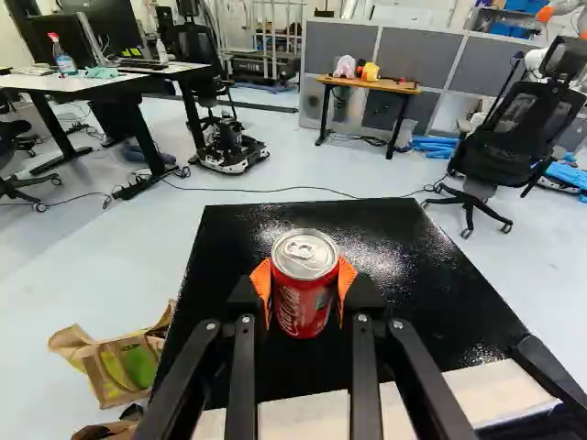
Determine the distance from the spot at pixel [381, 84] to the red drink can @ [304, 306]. 2694 mm
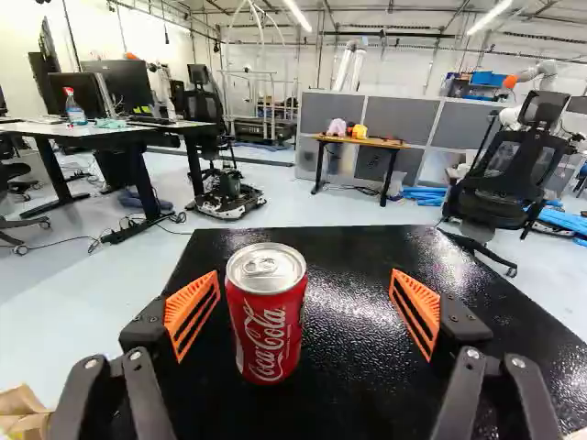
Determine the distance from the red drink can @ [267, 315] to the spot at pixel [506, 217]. 1932 mm
